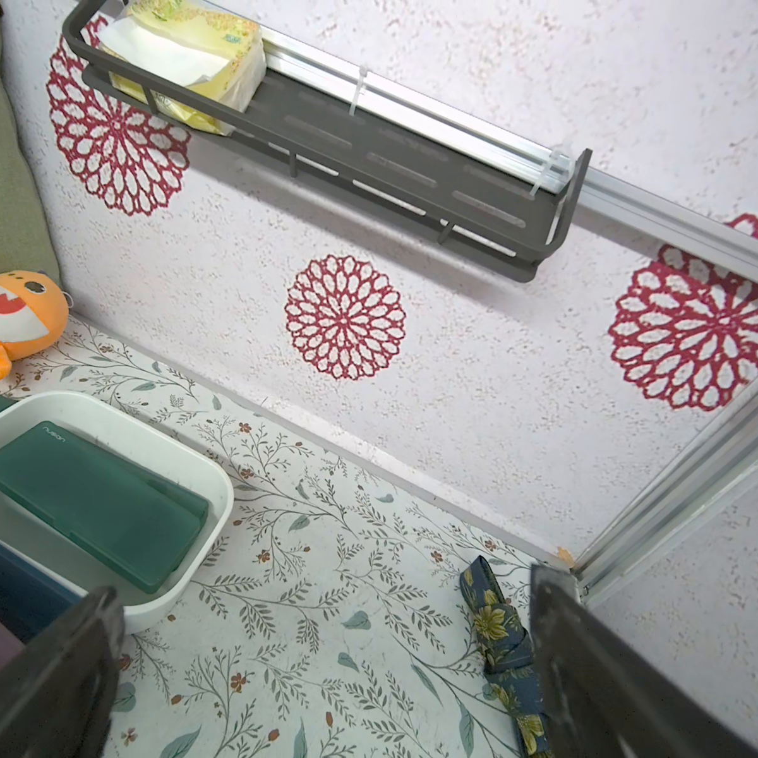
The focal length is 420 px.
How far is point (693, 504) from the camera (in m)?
0.498
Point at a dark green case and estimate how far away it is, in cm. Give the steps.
Position in the image: (110, 503)
Opposite edges: (16, 439), (186, 553)
Span in pixels = √((186 - 16)² + (553 - 439)²) = 205 px
Actual span ≈ 20.4 cm
Depth = focal length · actual span / span in pixels = 420 · 20.4 / 205 = 41.8 cm
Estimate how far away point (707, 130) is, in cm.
37.9
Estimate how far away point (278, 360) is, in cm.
64.1
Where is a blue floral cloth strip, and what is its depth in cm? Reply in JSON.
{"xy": [506, 645], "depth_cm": 42.7}
